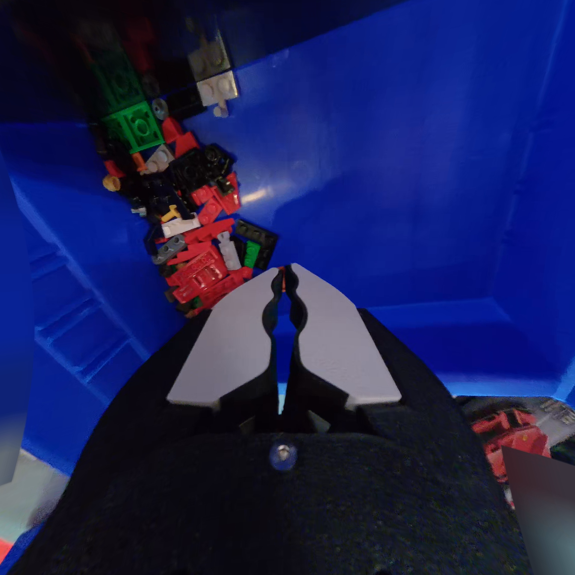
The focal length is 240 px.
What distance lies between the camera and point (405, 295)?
0.485 feet

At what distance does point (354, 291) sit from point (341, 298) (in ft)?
0.175

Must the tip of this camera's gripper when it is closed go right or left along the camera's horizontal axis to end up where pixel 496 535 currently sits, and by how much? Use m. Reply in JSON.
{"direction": "right", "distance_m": 0.037}

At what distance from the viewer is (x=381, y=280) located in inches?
5.63

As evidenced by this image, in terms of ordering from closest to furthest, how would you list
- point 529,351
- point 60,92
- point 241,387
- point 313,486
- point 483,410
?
point 313,486 < point 241,387 < point 60,92 < point 529,351 < point 483,410

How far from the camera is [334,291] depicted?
105mm

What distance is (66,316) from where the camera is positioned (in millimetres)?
104

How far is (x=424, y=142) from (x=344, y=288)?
82 millimetres

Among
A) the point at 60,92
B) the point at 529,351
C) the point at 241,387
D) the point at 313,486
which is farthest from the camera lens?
the point at 529,351

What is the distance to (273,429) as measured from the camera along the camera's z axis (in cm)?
14.8

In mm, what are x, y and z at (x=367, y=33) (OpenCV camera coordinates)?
(29, -93, 88)

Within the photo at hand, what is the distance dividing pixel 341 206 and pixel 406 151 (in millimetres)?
35

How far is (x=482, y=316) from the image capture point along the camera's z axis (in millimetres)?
134

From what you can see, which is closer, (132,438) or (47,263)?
(132,438)

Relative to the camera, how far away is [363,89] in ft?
0.318

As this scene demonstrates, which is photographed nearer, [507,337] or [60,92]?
[60,92]

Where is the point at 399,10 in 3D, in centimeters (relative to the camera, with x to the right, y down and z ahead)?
(3.9, -9.6, 8.4)

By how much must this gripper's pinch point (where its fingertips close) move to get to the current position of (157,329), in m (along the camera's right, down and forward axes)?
(-0.076, 0.035, 0.000)

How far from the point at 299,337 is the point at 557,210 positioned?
0.375 ft

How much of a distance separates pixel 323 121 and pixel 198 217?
0.255ft

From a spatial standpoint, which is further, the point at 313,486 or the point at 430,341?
the point at 430,341

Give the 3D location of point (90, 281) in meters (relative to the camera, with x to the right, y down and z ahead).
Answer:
(-0.091, -0.003, 0.112)

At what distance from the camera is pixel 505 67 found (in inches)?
3.51

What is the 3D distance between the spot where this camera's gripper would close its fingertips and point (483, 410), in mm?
292

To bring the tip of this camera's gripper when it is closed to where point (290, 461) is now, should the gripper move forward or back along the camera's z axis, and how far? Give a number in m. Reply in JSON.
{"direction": "back", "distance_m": 0.093}

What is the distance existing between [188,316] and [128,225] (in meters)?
0.063

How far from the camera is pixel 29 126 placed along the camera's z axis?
9.3 centimetres
